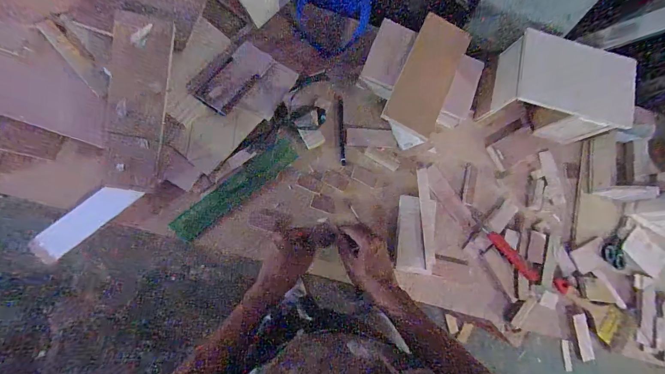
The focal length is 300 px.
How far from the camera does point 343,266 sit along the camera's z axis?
46.1cm

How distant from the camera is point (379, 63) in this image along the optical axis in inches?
22.75

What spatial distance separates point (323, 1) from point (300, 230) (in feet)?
1.47

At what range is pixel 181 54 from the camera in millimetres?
482

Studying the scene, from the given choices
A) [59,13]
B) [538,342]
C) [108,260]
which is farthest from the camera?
[538,342]

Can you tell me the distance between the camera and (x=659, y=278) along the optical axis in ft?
1.98

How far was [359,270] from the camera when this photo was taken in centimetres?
45.1

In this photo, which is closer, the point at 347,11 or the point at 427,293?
the point at 427,293

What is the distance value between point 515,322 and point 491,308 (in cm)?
5.0

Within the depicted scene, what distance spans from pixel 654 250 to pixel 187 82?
3.068ft

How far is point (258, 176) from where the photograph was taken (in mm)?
549

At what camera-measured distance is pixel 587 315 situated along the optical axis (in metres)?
0.58

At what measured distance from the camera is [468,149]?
597 millimetres

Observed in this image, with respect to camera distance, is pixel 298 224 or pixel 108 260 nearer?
pixel 108 260

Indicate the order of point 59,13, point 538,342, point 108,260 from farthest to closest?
point 538,342 → point 59,13 → point 108,260

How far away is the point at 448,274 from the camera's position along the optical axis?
0.56 m

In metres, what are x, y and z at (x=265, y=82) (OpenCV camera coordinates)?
(-0.119, -0.187, 0.538)

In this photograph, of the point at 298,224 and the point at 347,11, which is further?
the point at 347,11

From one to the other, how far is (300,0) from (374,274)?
528mm

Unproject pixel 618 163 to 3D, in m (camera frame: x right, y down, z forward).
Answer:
(0.583, -0.048, 0.615)

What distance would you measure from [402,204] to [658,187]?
474mm

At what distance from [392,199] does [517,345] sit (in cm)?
34.9

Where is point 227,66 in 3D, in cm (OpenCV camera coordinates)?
(-18.0, -20.8, 51.9)
